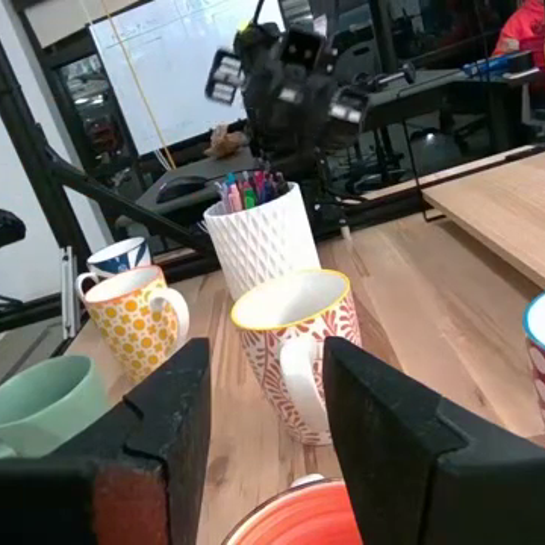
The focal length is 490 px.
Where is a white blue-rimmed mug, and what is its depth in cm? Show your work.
Location: (123, 256)
Edges: (78, 279), (148, 246)
Apparent span = sqrt((148 - 78)^2 + (279 - 246)^2) = 77 px
Actual span: about 9.8 cm
Depth = focal length * actual span / apparent span = 490 * 9.8 / 77 = 62.4 cm
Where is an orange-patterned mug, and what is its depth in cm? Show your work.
Location: (137, 309)
Edges: (106, 340), (178, 293)
Apparent span = sqrt((178 - 106)^2 + (340 - 293)^2) = 86 px
Actual span: about 8.8 cm
Depth = focal length * actual span / apparent span = 490 * 8.8 / 86 = 50.1 cm
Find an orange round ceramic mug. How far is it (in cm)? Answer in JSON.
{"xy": [305, 515], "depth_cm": 18.3}
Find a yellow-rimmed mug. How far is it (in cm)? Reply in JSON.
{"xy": [279, 345], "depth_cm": 30.8}
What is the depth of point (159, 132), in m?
3.272
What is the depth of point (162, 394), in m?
0.076
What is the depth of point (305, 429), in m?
0.342
